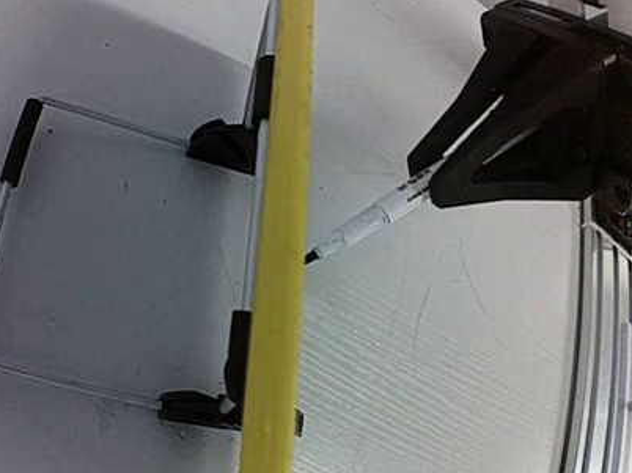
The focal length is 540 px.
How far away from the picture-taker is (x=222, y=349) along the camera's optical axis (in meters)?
0.28

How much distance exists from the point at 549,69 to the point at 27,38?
301mm

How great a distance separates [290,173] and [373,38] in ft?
1.42

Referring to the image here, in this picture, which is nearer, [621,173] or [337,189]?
[621,173]

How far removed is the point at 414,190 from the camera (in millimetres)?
197

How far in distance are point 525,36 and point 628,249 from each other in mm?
411

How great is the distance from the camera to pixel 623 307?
1.549 feet

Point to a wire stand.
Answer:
(3, 277)

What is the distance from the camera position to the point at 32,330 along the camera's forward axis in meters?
0.23

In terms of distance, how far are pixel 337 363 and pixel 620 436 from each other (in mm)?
288

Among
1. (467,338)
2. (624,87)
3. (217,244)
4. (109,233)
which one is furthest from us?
(467,338)

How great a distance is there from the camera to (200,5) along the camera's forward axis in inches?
14.81

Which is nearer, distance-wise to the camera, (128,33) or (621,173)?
(621,173)

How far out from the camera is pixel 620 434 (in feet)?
1.30

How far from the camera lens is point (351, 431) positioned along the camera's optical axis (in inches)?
11.58

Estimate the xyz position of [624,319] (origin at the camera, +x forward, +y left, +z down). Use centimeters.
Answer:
(46.4, -30.5, 7.7)

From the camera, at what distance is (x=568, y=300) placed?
0.45 m

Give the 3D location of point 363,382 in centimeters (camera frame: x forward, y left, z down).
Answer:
(31.2, -3.0, 8.7)
